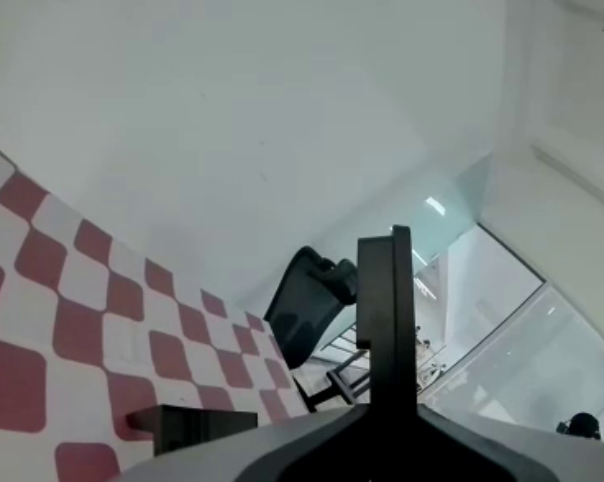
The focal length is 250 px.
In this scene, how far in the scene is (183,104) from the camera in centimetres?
82.7

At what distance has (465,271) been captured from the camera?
8.584 feet

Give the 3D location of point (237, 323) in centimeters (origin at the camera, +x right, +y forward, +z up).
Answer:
(-16.2, 59.6, -19.2)

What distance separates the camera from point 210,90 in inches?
32.85

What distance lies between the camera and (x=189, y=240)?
1.15m

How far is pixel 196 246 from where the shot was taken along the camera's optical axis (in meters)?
1.18

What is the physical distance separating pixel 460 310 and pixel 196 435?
360.0cm

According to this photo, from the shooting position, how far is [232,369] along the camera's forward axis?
1.484 ft

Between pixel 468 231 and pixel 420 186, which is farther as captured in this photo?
pixel 468 231

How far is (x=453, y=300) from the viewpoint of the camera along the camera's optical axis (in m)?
2.93

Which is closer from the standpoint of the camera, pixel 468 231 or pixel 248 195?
pixel 248 195

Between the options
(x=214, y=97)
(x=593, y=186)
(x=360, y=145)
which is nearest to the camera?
(x=214, y=97)

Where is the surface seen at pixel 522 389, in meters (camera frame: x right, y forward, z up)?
(1.620, 1.163, -1.129)

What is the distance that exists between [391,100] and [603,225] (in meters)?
2.37

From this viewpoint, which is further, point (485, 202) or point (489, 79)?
point (485, 202)

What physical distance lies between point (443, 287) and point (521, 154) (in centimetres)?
203.1

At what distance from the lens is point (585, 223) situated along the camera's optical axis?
134.7 centimetres

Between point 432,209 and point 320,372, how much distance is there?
234.7 centimetres

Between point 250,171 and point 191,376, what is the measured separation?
86.4 centimetres

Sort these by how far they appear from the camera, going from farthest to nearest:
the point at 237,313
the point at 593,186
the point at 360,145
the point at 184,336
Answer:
the point at 593,186
the point at 360,145
the point at 237,313
the point at 184,336

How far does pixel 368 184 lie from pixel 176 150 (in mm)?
912

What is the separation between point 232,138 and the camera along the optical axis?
0.97m

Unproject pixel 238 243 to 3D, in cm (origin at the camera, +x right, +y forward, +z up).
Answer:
(-30.6, 126.3, -0.9)
